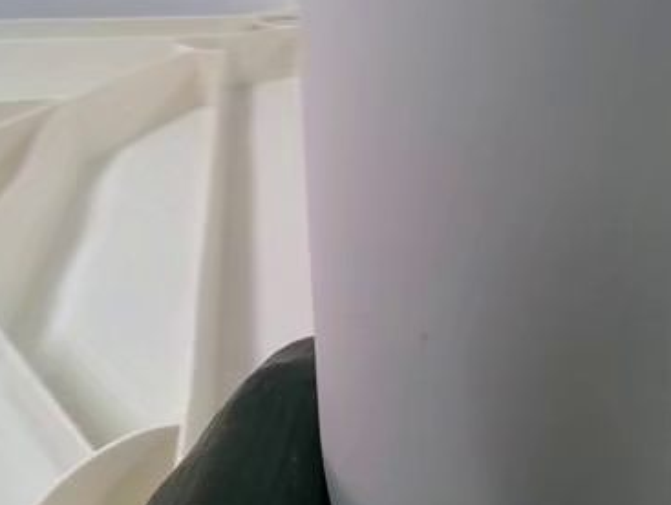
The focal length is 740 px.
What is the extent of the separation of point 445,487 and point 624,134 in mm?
29

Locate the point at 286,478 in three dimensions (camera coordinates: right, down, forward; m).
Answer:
(-0.004, 0.019, 0.062)

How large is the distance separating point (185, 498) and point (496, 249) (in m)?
0.03

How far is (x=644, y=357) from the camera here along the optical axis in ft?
0.16

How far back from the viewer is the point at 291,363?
0.07 meters

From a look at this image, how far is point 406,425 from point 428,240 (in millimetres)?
14

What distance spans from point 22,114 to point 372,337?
313 mm

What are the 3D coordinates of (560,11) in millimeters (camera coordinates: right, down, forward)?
(15, -16, 47)

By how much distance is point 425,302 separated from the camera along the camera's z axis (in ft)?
0.17

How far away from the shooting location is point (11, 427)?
21.0 centimetres

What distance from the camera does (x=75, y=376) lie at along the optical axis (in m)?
0.23

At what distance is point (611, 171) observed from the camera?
5.0 centimetres

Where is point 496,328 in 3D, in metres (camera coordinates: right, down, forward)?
(0.011, 0.005, 0.050)

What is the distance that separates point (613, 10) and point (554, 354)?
23mm

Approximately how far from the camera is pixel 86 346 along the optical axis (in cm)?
23.8

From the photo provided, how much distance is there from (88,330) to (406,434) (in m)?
0.21

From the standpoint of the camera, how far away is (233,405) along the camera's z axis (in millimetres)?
72

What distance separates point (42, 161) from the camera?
0.31 meters
